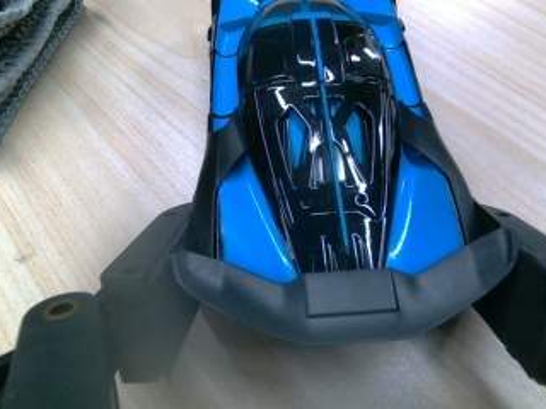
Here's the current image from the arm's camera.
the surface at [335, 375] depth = 0.092 m
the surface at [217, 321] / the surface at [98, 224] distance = 0.049 m
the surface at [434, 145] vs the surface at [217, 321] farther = the surface at [217, 321]
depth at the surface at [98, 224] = 0.118 m
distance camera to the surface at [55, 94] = 0.148 m
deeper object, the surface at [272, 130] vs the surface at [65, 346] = the surface at [272, 130]
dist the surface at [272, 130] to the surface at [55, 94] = 0.109 m
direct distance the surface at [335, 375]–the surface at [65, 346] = 0.064 m
